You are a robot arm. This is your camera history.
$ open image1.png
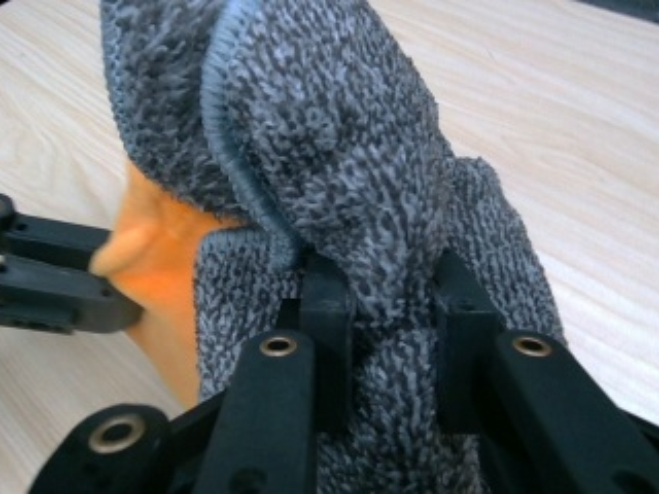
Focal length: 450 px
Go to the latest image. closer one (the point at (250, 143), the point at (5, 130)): The point at (250, 143).
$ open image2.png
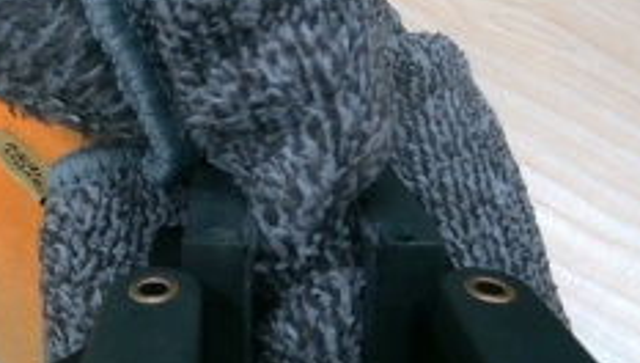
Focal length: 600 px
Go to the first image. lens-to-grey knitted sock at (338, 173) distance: 7.7 cm.
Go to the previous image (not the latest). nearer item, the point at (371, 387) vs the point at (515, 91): The point at (371, 387).
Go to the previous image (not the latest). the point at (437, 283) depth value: 8.3 cm.
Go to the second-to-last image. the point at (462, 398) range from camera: 7.7 cm.
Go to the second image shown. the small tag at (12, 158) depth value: 11.6 cm.
